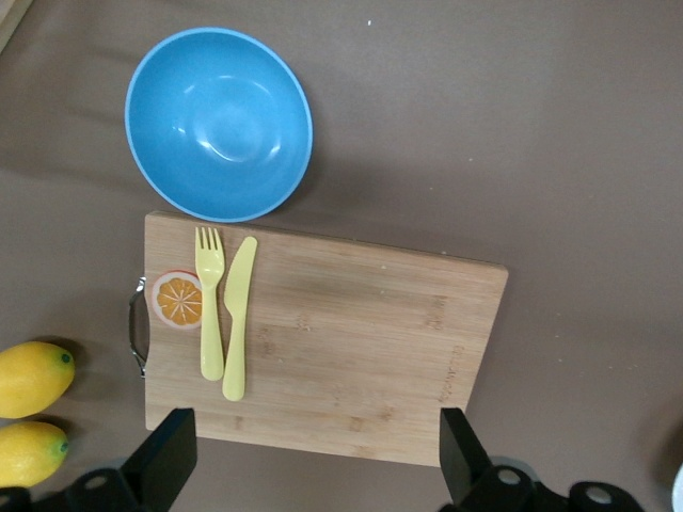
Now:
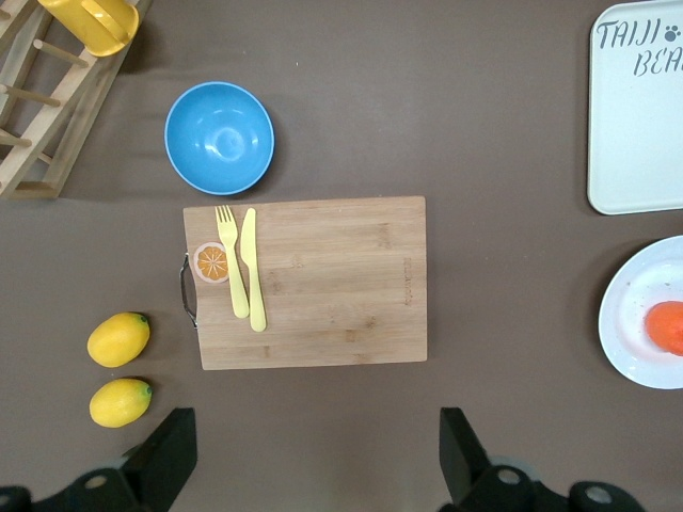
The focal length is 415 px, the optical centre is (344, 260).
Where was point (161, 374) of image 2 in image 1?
[87, 419]
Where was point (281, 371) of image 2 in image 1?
[252, 444]
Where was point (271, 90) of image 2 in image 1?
[318, 56]
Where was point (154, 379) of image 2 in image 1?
[75, 422]
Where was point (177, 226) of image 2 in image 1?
[134, 235]
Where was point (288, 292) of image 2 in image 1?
[283, 358]
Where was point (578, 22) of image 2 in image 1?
out of view
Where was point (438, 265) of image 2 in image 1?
[494, 357]
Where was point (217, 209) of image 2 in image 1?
[198, 229]
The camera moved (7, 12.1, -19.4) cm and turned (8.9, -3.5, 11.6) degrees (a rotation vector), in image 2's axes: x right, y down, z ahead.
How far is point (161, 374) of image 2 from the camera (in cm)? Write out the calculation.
In image 1: (87, 419)
Lens distortion: small
Corrected for the turn = (87, 419) rotated by (-8.9, 3.5, -11.6) degrees = (146, 541)
Disparity in y = 541 - 374 = 167 px
Pixels from centre = 541 - 260 = 281 px
Depth = (focal length * move down - pixels from centre * move ahead) / disparity = (415 * 12.1 - 281 * (-19.4)) / 167 = (5021.5 - (-5451.4)) / 167 = 10472.9 / 167 = 62.7 cm
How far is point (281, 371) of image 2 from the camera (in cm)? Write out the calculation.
In image 1: (252, 444)
Lens distortion: small
Corrected for the turn = (252, 444) rotated by (-8.9, 3.5, -11.6) degrees = (320, 539)
Disparity in y = 539 - 371 = 168 px
Pixels from centre = 539 - 260 = 279 px
Depth = (focal length * move down - pixels from centre * move ahead) / disparity = (415 * 12.1 - 279 * (-19.4)) / 168 = (5021.5 - (-5412.6)) / 168 = 10434.1 / 168 = 62.1 cm
